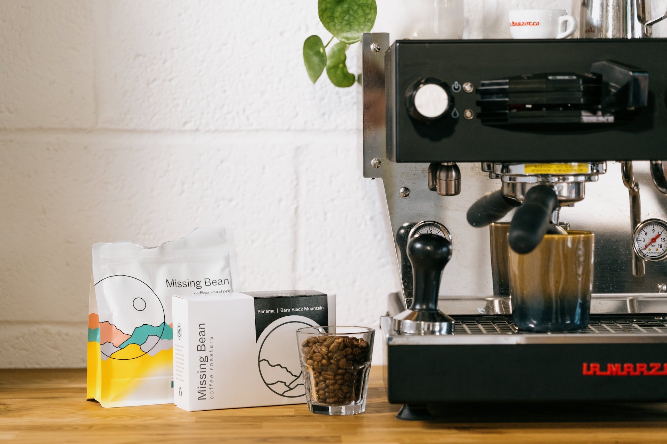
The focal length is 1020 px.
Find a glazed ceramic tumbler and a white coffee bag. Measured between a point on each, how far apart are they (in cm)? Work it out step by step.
Glazed ceramic tumbler: at (553, 283), depth ~ 93.8 cm
White coffee bag: at (147, 310), depth ~ 107.1 cm
Difference in the image plane ~ 40.0 cm
Depth difference = 107.1 - 93.8 = 13.3 cm
Total distance = sqrt(difference in the image plane**2 + depth difference**2) = sqrt(40.0**2 + 13.3**2) = 42.2 cm
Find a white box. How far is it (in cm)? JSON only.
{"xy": [243, 347], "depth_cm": 102.4}
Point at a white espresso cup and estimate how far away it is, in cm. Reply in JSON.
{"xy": [542, 24], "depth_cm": 105.0}
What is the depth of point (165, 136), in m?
1.244
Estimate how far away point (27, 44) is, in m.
1.231
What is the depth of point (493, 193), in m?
1.058
